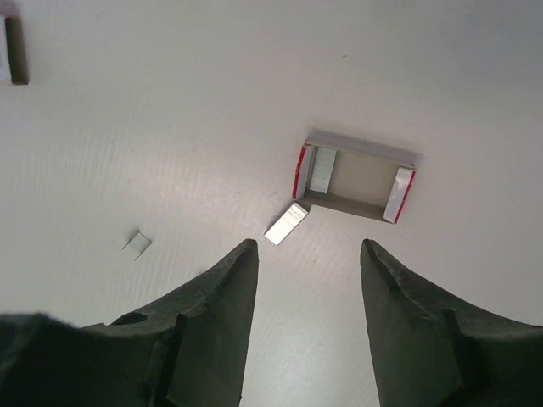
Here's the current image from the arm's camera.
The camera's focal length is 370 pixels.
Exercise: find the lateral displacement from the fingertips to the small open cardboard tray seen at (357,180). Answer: right 3.0 cm
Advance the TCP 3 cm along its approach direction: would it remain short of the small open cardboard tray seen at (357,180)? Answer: yes
